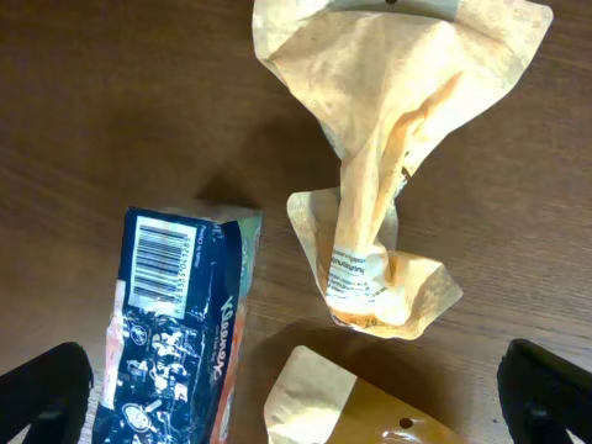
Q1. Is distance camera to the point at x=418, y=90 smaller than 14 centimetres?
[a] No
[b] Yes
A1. [a]

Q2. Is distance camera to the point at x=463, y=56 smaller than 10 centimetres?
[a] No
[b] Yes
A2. [a]

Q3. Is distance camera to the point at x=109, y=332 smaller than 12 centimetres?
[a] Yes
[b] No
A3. [b]

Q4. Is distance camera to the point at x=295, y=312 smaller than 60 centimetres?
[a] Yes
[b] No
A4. [a]

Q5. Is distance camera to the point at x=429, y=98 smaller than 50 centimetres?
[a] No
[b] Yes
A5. [b]

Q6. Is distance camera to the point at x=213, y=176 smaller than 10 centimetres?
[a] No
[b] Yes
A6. [a]

